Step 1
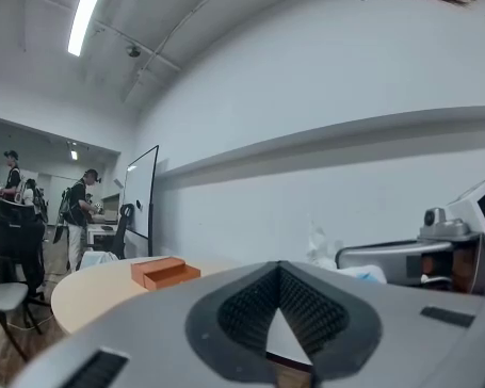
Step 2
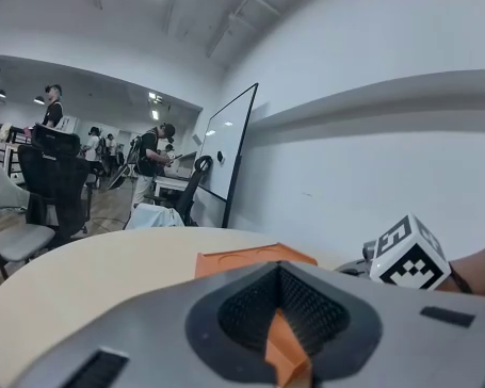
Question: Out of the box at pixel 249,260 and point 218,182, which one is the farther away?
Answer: Point 218,182.

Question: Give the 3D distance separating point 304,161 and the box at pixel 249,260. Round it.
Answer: 78 centimetres.

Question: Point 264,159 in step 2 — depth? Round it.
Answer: 136 centimetres.

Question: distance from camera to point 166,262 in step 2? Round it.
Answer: 41 centimetres.

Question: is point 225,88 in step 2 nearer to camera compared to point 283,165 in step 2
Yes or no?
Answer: No.

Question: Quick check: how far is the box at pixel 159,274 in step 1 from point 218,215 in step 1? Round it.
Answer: 64 centimetres.

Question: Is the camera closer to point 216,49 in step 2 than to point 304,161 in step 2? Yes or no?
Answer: No.

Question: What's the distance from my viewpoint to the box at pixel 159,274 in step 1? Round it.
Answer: 74 centimetres.

